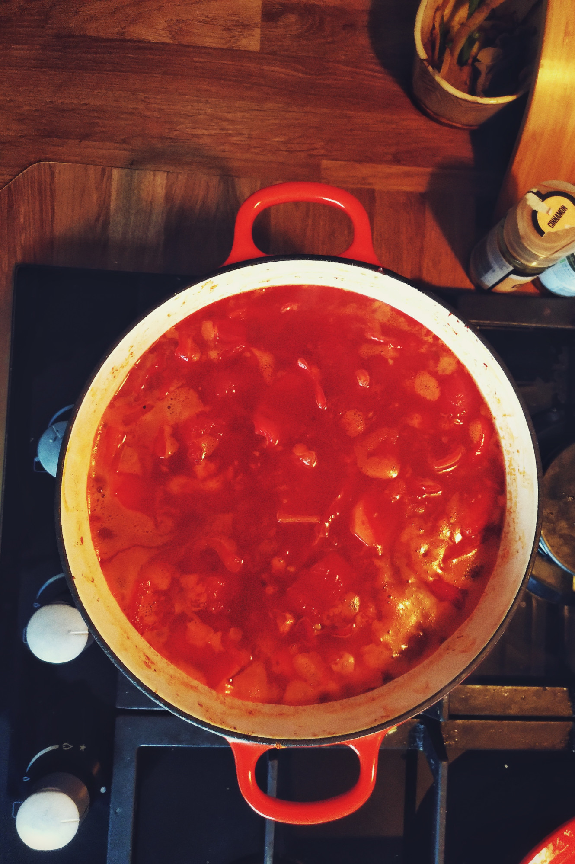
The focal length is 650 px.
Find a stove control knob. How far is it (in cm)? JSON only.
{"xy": [52, 812], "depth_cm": 37.1}
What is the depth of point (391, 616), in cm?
37.4
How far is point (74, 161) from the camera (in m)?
0.448
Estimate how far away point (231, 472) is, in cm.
37.3
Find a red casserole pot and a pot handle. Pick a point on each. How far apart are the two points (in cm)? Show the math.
Red casserole pot: pixel (395, 693), depth ≈ 37.4 cm
Pot handle: pixel (301, 194), depth ≈ 36.8 cm
Gap across the image ≈ 29.1 cm
Depth gap = 37.4 - 36.8 = 0.6 cm
Straight-line distance = √(gap across the image² + depth gap²) = √(29.1² + 0.6²) = 29.1 cm
